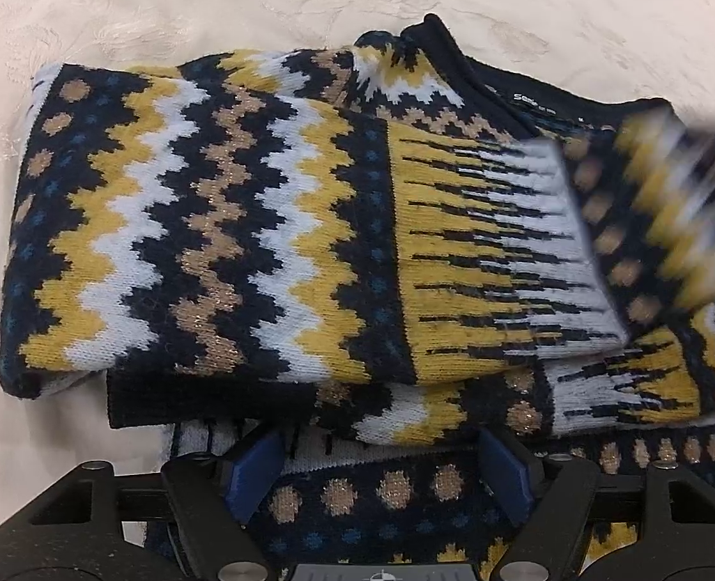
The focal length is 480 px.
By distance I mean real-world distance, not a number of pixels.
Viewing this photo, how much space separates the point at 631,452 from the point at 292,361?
0.13 meters

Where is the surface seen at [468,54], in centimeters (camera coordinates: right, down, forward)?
(6.3, -14.0, 25.0)

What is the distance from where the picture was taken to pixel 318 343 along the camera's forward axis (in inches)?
4.92

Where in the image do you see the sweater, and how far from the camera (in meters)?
(273,231), 0.140 meters

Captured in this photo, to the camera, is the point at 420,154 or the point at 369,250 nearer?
the point at 369,250

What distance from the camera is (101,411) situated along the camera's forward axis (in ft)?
0.40

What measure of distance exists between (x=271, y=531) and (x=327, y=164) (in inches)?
4.73

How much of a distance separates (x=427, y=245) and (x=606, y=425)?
0.09 meters

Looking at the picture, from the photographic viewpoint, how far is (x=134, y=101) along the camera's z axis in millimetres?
149

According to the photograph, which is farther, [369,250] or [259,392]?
[369,250]

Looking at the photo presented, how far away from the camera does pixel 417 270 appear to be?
154 millimetres

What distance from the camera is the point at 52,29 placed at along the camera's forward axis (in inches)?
7.32

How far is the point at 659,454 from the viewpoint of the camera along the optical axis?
0.505ft

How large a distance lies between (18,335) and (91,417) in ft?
0.12

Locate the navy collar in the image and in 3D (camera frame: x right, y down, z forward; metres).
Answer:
(515,89), at (0.087, -0.115, 0.242)

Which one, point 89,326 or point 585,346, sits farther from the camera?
point 585,346

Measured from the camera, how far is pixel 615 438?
0.15 m

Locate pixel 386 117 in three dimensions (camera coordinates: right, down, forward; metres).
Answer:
(0.012, -0.077, 0.202)

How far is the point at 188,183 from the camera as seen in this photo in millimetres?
138
